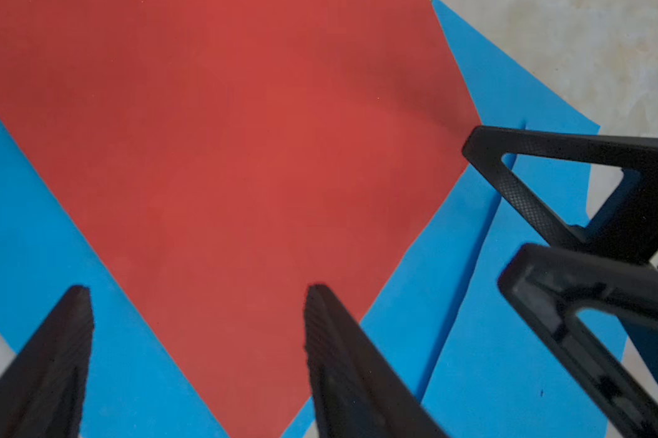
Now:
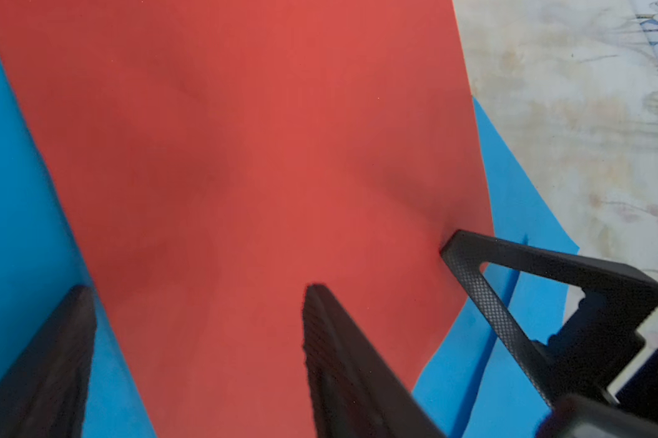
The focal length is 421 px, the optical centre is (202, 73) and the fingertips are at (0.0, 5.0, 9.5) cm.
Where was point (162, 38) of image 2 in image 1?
[86, 2]
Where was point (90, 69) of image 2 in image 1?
[25, 41]
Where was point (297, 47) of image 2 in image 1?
out of view
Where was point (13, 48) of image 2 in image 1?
out of view
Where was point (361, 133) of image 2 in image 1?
[304, 48]
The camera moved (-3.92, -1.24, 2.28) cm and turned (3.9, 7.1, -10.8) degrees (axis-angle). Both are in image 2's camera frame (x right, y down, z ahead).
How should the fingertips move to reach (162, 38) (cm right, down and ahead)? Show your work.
Match in image 1: (86, 2)
Lens distortion: small
Corrected for the turn = (86, 2) rotated by (-3.9, -7.1, 10.8) degrees = (43, 3)
Disparity in x = 43 − 162 = -119 px
Pixels from centre = 43 − 202 = -159 px
Depth = (focal length × move right − pixels from centre × move ahead) / disparity = (421 × (-3.92) − (-159) × 2.28) / (-119) = (-1650.32 − (-362.52)) / (-119) = -1287.8 / (-119) = 10.8 cm
Right of the camera = (x − centre x) × depth / focal length = (162 − 202) × 10.8 / 421 = -1.0 cm
Down from the camera = (y − centre y) × depth / focal length = (38 − 73) × 10.8 / 421 = -0.9 cm
From the fingertips = (right, down, depth) − fingertips = (-1.0, -0.9, 10.8) − (0.0, 5.0, 9.5) = (-1.0, -5.9, 1.3) cm
Would the fingertips close on that exact spot? no
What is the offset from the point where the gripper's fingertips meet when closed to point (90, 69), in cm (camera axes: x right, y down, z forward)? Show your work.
Match in image 1: (25, 41)
Lens distortion: small
Corrected for the turn = (25, 41) rotated by (-3.9, -7.1, 10.8) degrees = (-31, 29)
Disparity in x = -31 − 90 = -121 px
Pixels from centre = -31 − 202 = -233 px
Depth = (focal length × move right − pixels from centre × move ahead) / disparity = (421 × (-3.92) − (-233) × 2.28) / (-121) = (-1650.32 − (-531.24)) / (-121) = -1119.08 / (-121) = 9.2 cm
Right of the camera = (x − centre x) × depth / focal length = (90 − 202) × 9.2 / 421 = -2.4 cm
Down from the camera = (y − centre y) × depth / focal length = (69 − 73) × 9.2 / 421 = -0.1 cm
From the fingertips = (right, down, depth) − fingertips = (-2.4, -0.1, 9.2) − (0.0, 5.0, 9.5) = (-2.4, -5.1, -0.3) cm
Would the fingertips close on that exact spot? no
